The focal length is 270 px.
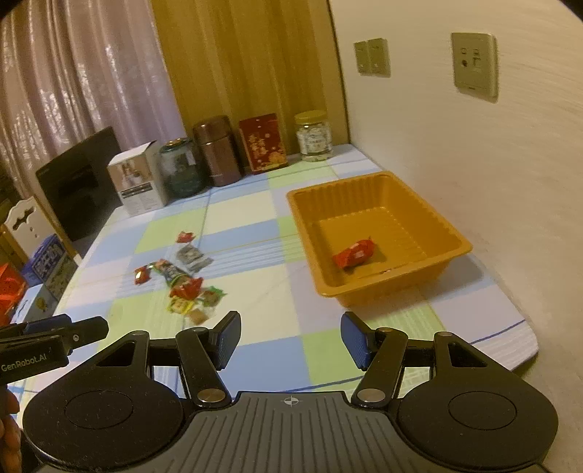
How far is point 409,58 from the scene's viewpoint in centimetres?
36.2

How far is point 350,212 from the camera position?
51.9 cm

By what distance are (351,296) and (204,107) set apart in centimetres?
69.6

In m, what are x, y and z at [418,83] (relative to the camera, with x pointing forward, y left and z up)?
(0.372, -0.224, 0.294)

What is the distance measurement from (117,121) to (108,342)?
1.586 meters

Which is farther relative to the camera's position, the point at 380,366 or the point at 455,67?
the point at 455,67

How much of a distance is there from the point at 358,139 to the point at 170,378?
2.553 ft

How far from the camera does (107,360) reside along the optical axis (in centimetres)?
6.5

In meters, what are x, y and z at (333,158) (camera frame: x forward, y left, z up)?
(0.758, -0.124, 0.273)

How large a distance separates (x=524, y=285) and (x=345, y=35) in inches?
28.23

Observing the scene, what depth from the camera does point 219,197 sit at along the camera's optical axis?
705 mm

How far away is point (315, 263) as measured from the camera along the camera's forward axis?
0.336 m

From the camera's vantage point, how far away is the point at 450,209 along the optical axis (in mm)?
409

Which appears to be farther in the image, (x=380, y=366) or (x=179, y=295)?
(x=179, y=295)

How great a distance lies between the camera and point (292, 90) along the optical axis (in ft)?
2.341

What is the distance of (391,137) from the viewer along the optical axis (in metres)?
0.554

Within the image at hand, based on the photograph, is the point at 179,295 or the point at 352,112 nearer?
the point at 179,295
